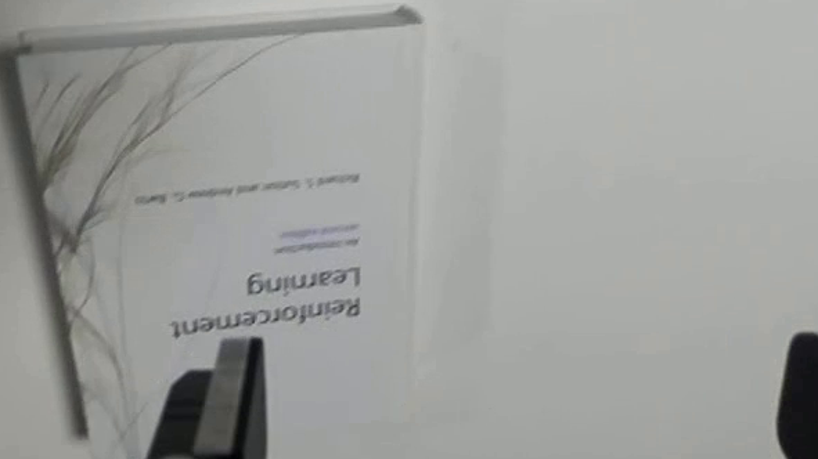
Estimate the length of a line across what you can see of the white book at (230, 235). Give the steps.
Physical size ≈ 17.9 cm
Edges: (48, 248), (411, 223)
Apparent size = sqrt((411 - 48)^2 + (248 - 223)^2) = 364 px
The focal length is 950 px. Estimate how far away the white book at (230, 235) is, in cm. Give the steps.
Distance from the camera = focal length * physical size / apparent size = 950 * 17.9 / 364 = 46.7 cm
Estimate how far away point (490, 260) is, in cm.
55.6
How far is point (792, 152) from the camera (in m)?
0.567
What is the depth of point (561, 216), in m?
0.552
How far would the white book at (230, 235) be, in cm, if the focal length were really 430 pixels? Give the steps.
Distance from the camera = focal length * physical size / apparent size = 430 * 17.9 / 364 = 21.1 cm
